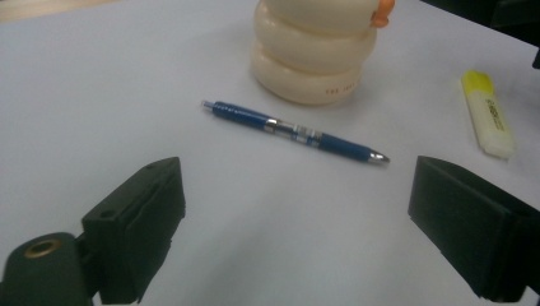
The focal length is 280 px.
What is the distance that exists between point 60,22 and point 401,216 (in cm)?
35.2

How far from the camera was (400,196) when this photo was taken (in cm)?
19.4

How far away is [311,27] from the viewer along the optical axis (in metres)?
0.187

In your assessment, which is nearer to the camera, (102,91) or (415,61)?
(102,91)

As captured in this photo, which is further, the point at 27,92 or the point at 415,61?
the point at 415,61

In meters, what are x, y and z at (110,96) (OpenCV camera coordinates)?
(-0.127, -0.045, 0.217)

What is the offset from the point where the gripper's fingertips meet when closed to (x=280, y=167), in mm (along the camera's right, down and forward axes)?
(-2, 3, 83)

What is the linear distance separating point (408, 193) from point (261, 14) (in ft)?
0.558

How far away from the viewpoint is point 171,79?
24.1 cm

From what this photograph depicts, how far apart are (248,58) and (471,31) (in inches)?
13.97

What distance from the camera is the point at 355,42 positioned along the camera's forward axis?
0.199 m

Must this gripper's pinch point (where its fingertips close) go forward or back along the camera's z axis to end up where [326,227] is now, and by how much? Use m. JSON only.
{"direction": "forward", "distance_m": 0.058}

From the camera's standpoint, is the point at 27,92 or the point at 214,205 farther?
the point at 27,92

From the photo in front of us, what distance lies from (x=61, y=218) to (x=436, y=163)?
0.599ft

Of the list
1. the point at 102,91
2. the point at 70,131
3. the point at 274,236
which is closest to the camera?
the point at 274,236

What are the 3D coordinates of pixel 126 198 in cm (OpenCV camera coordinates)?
(-3.5, 1.1, 6.7)

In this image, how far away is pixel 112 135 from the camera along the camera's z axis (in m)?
0.193

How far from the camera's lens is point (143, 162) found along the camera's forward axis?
183 millimetres

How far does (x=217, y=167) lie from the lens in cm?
18.9

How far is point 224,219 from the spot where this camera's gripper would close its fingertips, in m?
0.071

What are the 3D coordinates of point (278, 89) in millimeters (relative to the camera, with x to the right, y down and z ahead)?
(7, -53, 231)

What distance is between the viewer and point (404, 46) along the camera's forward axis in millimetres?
345

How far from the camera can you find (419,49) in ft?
1.140

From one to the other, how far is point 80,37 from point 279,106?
7.94 inches

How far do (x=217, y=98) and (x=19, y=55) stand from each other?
0.170m

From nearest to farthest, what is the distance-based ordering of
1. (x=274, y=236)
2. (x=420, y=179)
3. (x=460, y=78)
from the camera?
(x=420, y=179), (x=274, y=236), (x=460, y=78)

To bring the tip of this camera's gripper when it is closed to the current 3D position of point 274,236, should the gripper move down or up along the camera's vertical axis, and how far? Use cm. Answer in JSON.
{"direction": "down", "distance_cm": 4.2}
